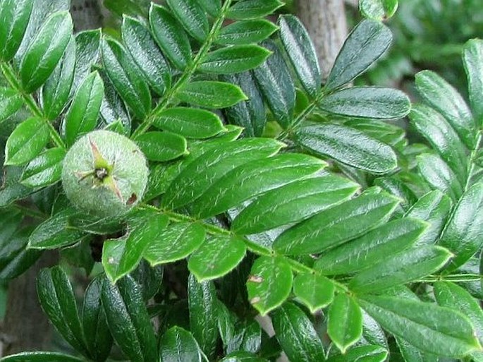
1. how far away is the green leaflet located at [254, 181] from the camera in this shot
9 inches
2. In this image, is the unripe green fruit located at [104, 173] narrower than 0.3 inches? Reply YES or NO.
NO
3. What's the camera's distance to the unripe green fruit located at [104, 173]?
8 inches
